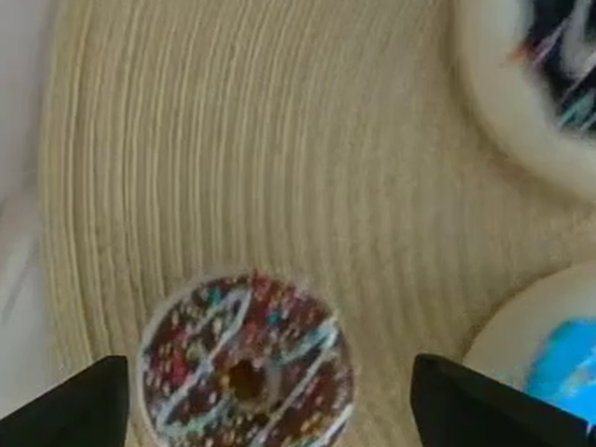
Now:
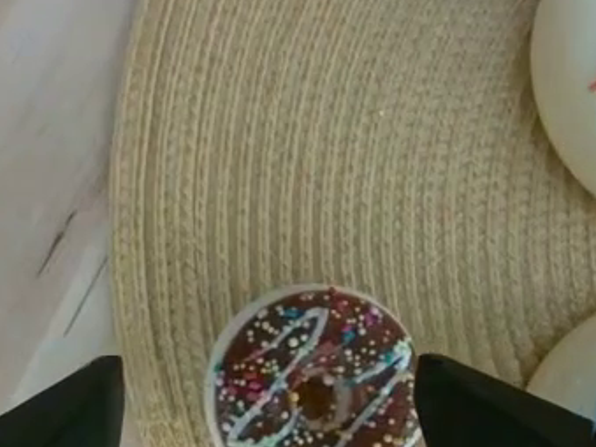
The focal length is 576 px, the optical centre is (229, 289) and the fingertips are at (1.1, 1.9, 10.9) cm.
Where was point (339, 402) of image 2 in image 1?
[270, 384]
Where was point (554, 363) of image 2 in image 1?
[487, 337]
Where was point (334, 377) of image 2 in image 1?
[262, 359]
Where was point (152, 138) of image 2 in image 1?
[79, 131]
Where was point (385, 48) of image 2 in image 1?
[309, 37]
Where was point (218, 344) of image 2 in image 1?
[147, 329]
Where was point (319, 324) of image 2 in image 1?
[242, 307]
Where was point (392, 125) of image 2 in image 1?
[321, 110]
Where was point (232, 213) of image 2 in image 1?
[163, 199]
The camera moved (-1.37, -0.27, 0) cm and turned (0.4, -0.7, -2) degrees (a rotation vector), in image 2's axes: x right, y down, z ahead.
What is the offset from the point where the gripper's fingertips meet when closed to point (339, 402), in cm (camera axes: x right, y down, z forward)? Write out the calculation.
Same point in image 1: (270, 384)
Lens distortion: small
With the camera's turn undone = (270, 384) rotated by (-0.4, 0.7, 2) degrees = (274, 390)
Shift in x = 274 − 339 = -65 px
Pixels from centre = 274 − 229 = 45 px
Depth = (focal length × move right − pixels from centre × move ahead) / shift = (576 × (-1.37) − 45 × 0) / (-65) = (-789.12 − 0) / (-65) = -789.12 / (-65) = 12.1 cm
Right of the camera = (x − centre x) × depth / focal length = (339 − 229) × 12.1 / 576 = 2.3 cm
Down from the camera = (y − centre y) × depth / focal length = (402 − 289) × 12.1 / 576 = 2.4 cm
From the fingertips = (right, down, depth) − fingertips = (2.3, 2.4, 12.1) − (1.1, 1.9, 10.9) = (1.2, 0.5, 1.2) cm
Would the fingertips close on that exact spot? maybe
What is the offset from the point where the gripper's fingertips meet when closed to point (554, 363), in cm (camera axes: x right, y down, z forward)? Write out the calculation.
Same point in image 1: (487, 337)
Lens distortion: small
With the camera's turn undone = (487, 337) rotated by (-0.4, 0.7, 2) degrees = (494, 350)
Shift in x = 494 − 554 = -60 px
Pixels from centre = 494 − 229 = 265 px
Depth = (focal length × move right − pixels from centre × move ahead) / shift = (576 × (-1.37) − 265 × 0) / (-60) = (-789.12 − 0) / (-60) = -789.12 / (-60) = 13.2 cm
Right of the camera = (x − centre x) × depth / focal length = (554 − 229) × 13.2 / 576 = 7.4 cm
Down from the camera = (y − centre y) × depth / focal length = (363 − 289) × 13.2 / 576 = 1.7 cm
From the fingertips = (right, down, depth) − fingertips = (7.4, 1.7, 13.2) − (1.1, 1.9, 10.9) = (6.3, -0.2, 2.3) cm
Would the fingertips close on that exact spot? no
